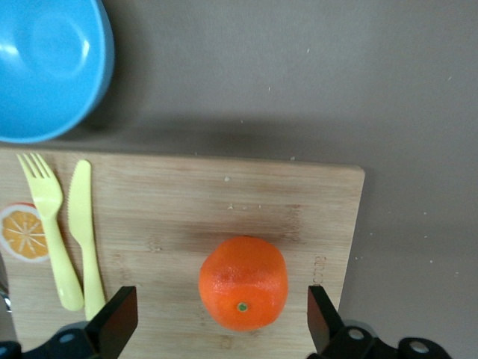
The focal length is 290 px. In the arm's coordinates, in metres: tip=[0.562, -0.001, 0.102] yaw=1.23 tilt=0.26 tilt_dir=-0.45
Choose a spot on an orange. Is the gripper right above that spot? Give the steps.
Orange: at (243, 276)
Going straight down, the gripper lands at: (232, 217)
Gap right in the picture ≈ 0.010 m
Gap up in the picture ≈ -0.023 m
Picture right, in the arm's axes = (cos(yaw), sin(yaw)) = (cos(1.23), sin(1.23)) = (0.334, 0.942)
Picture up, in the arm's axes = (-sin(yaw), cos(yaw)) = (-0.942, 0.334)
Move = gap right · picture right + gap up · picture up = 0.010 · (0.334, 0.942) + (-0.023) · (-0.942, 0.334) = (0.025, 0.002) m
New position = tip + move = (0.562, -0.001) + (0.025, 0.002) = (0.587, 0.001) m
Distance to move = √(0.025² + 0.002²) = 0.025 m
Lined up (within 0.02 m)? 0.025 ≥ 0.02, so no
